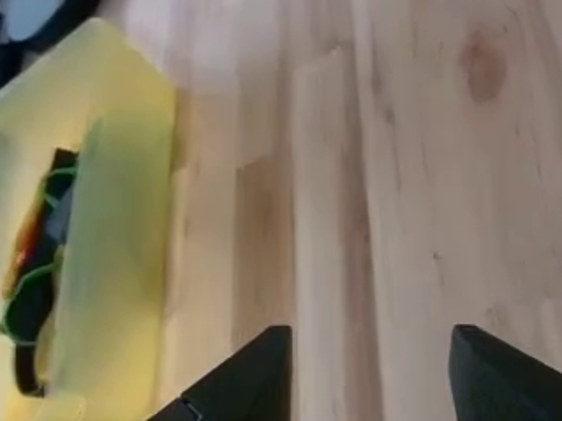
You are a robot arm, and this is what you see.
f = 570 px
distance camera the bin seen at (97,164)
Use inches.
13.3 inches

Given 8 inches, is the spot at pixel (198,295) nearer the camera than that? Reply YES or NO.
NO

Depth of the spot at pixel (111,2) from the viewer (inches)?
21.6 inches

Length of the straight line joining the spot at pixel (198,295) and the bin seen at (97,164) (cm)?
9.4 centimetres

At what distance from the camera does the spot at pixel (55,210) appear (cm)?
40.0 centimetres

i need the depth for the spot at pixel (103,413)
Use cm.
29.3 centimetres

